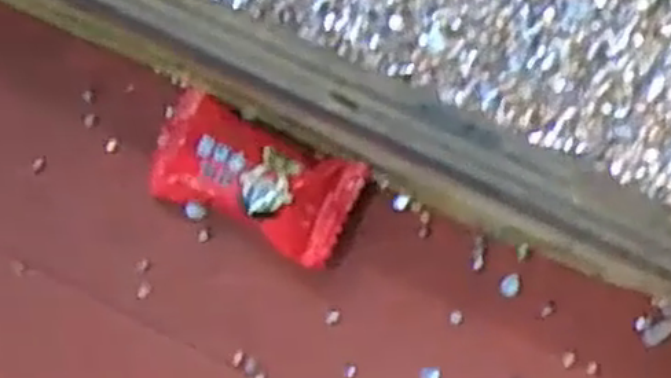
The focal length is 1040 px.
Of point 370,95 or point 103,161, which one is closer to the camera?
point 370,95

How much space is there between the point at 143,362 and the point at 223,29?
0.277ft

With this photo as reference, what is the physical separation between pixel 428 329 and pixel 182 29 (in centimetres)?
8.8

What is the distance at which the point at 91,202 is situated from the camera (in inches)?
9.89

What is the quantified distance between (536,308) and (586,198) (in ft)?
0.158

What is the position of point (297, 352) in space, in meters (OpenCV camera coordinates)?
(-0.009, 0.038, 0.245)

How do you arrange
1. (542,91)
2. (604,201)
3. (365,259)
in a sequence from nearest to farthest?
(604,201) → (542,91) → (365,259)

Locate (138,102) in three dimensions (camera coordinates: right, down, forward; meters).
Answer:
(-0.048, -0.021, 0.257)

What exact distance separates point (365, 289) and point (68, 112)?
0.085 m

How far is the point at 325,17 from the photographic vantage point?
9.01 inches

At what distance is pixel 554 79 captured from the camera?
0.722ft

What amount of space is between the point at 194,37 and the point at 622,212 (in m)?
0.091

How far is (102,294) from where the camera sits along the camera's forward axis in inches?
9.77

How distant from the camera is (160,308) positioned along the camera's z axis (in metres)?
0.248

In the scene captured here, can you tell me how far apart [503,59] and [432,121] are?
31mm

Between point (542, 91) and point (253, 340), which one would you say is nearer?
point (542, 91)

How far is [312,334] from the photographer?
244mm

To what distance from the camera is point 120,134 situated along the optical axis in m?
0.257

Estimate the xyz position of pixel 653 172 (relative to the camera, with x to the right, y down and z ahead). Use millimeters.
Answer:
(65, -3, 212)

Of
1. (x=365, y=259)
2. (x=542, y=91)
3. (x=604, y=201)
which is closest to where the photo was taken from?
(x=604, y=201)

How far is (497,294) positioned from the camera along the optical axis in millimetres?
239

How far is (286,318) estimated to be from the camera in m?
0.246

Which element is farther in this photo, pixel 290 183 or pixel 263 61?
pixel 290 183
